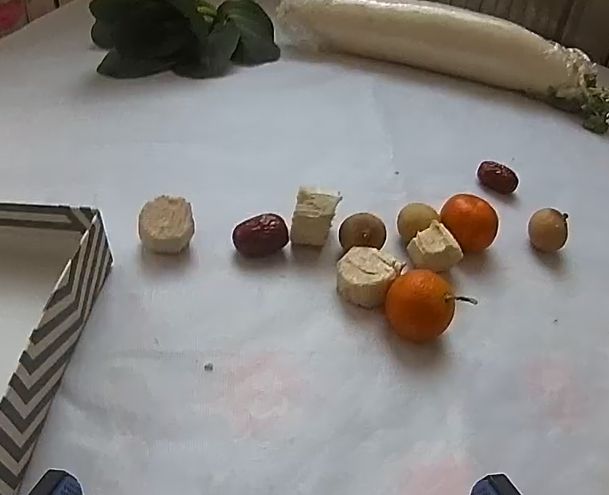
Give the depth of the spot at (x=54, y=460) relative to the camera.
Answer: ~0.165m.
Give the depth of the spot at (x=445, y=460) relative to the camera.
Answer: ~0.184m.
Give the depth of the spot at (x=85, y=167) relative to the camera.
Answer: ~0.300m.
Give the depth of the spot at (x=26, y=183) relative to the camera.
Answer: ~0.286m.
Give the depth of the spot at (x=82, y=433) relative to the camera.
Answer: ~0.175m.
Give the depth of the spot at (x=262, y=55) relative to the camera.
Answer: ~0.422m.
